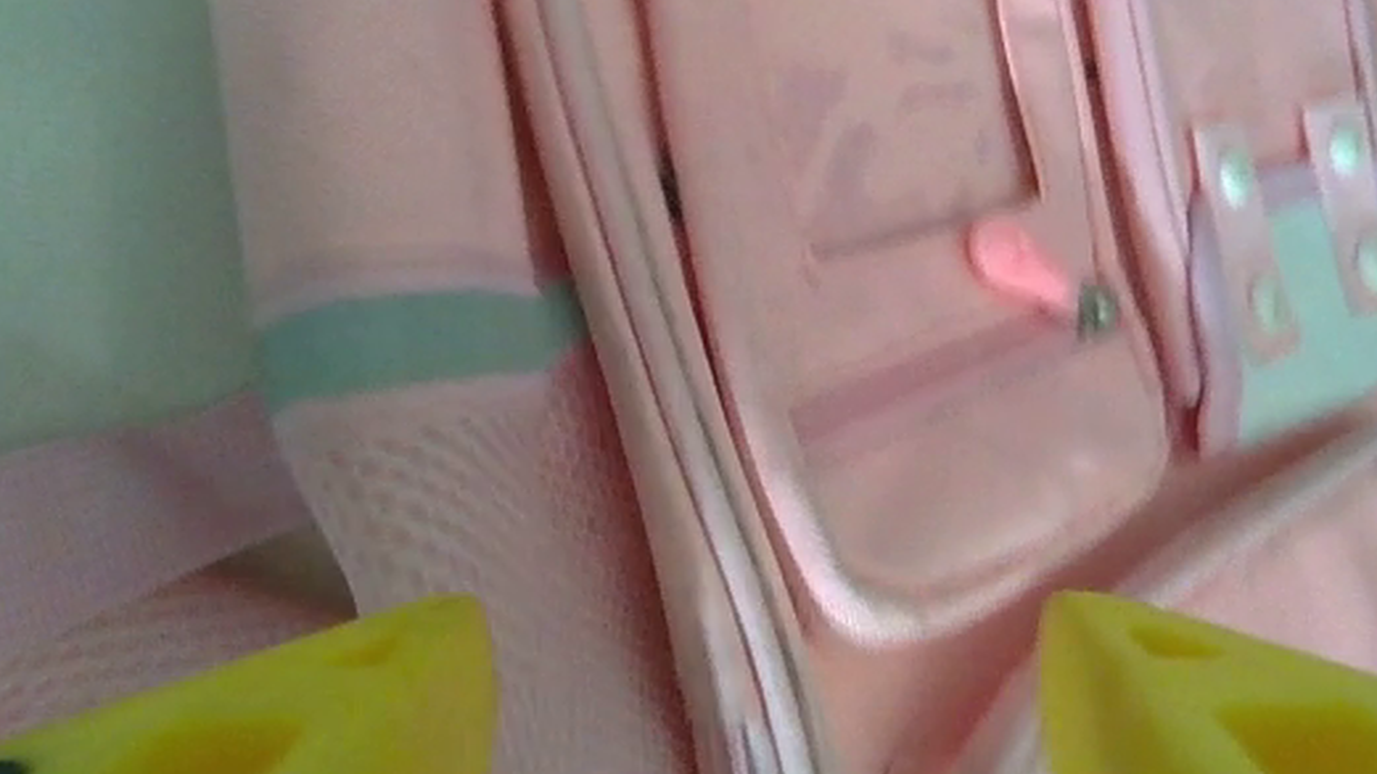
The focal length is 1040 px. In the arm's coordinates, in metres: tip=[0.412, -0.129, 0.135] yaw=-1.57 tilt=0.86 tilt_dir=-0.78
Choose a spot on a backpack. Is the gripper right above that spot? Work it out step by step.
Backpack: pixel (847, 130)
Where the gripper would land: (491, 553)
Offset right in the image ~ 0.065 m
Offset up in the image ~ 0.066 m
Image right, in the arm's axes = (cos(yaw), sin(yaw)) = (cos(-1.57), sin(-1.57)) = (0.001, -1.000)
Image up, in the arm's axes = (-sin(yaw), cos(yaw)) = (1.000, 0.001)
Move = offset right * image right + offset up * image up = 0.065 * (0.001, -1.000) + 0.066 * (1.000, 0.001) = (0.066, -0.065) m
New position = tip + move = (0.412, -0.129) + (0.066, -0.065) = (0.478, -0.194) m
Length of the move = sqrt(0.066**2 + (-0.065)**2) = 0.093 m
Lined up (within 0.02 m)? 0.093 >= 0.02, so no
